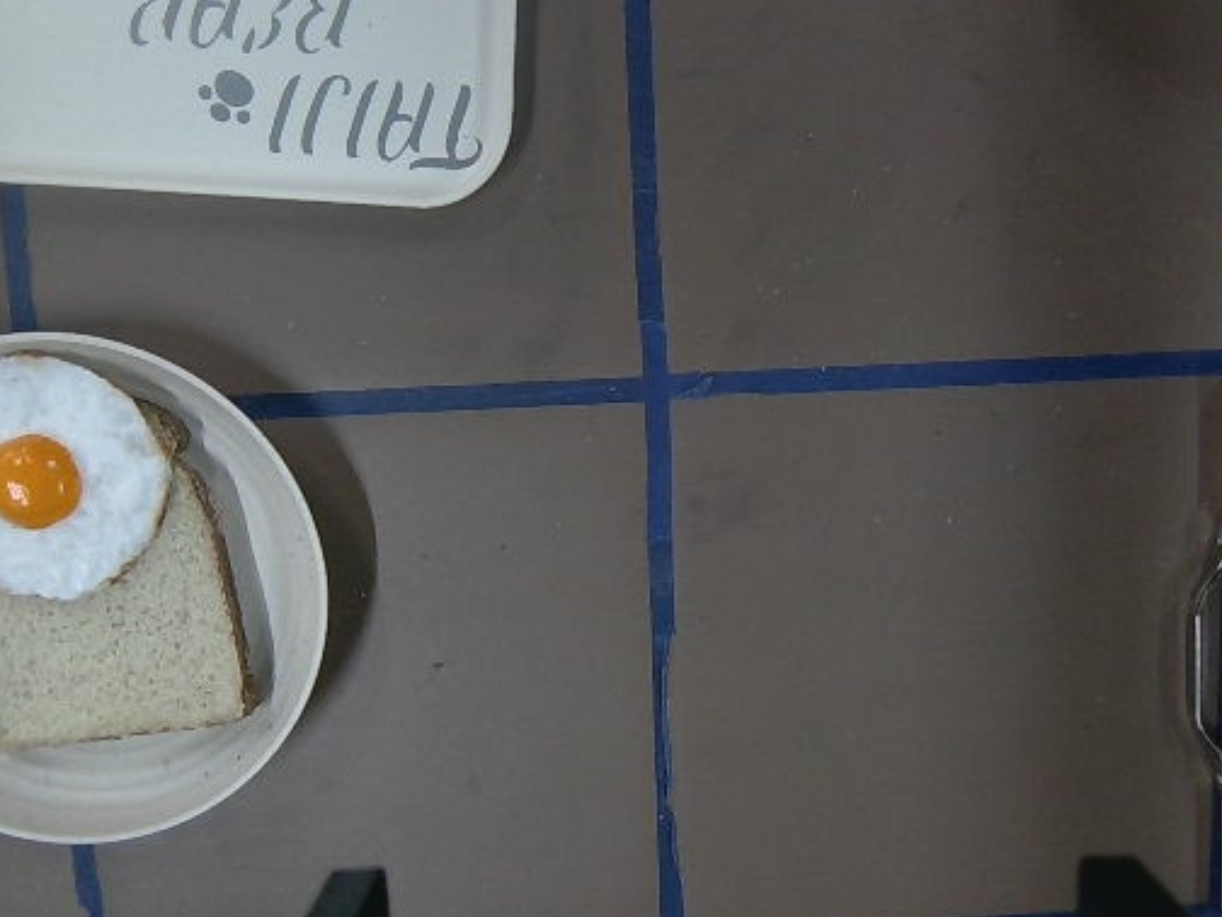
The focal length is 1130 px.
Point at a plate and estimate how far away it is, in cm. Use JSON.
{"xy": [86, 794], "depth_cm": 45.4}
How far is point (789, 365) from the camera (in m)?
0.448
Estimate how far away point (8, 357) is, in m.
0.417
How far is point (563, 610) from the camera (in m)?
0.460
